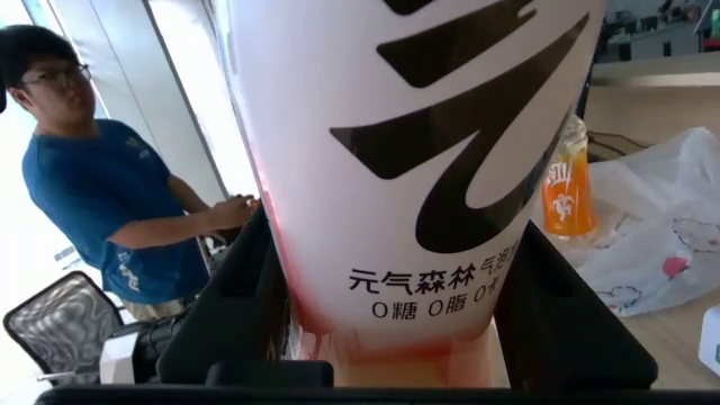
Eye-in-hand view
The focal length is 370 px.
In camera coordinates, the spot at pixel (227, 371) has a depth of 6.2 cm.
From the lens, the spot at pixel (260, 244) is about 9.4 cm away.
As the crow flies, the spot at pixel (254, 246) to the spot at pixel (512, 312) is 6.5 cm.
